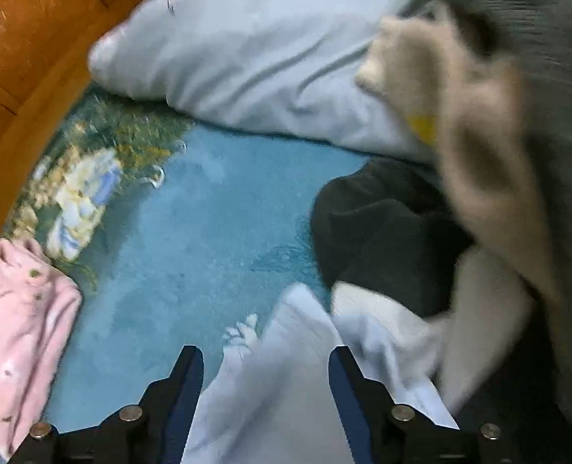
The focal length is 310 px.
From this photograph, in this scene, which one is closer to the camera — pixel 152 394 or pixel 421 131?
pixel 152 394

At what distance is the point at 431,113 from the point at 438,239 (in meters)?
0.091

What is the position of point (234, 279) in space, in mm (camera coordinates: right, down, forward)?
(-44, 40, 263)

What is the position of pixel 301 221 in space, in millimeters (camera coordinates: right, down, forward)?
(13, -9, 264)

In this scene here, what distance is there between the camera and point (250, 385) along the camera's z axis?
0.671ft

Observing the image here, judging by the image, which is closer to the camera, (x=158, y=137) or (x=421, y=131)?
(x=421, y=131)

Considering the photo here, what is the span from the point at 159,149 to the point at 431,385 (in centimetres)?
39.7

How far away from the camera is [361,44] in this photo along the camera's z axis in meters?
0.245

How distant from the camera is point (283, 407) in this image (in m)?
0.191

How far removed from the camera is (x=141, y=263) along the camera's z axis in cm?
31.2

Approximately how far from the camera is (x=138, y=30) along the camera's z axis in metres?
0.301

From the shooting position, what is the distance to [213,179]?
32.1cm

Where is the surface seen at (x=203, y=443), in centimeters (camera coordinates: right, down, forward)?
(-6.5, 16.9, 20.3)

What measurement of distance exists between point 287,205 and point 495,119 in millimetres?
194

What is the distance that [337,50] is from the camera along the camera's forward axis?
25.4cm

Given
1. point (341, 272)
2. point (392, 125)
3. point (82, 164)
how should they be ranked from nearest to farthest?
point (341, 272) < point (392, 125) < point (82, 164)

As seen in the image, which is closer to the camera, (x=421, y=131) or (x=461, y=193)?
(x=461, y=193)

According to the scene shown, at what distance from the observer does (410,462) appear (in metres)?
0.053

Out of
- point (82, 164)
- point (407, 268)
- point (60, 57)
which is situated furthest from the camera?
point (60, 57)

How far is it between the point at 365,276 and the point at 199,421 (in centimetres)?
17.6

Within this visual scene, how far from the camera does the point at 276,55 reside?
270 millimetres

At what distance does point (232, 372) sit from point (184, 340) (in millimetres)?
63

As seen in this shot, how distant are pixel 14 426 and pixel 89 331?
0.203m
